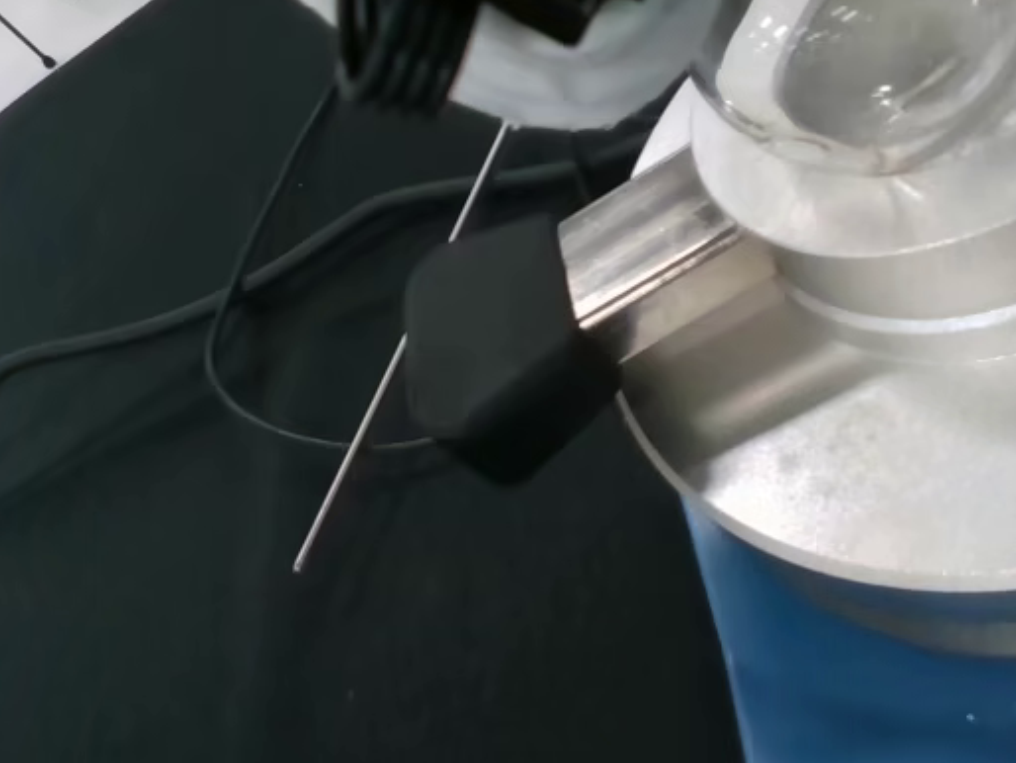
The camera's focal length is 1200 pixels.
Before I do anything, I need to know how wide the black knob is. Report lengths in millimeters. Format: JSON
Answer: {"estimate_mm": 31}
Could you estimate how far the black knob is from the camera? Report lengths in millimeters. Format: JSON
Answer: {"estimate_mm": 188}
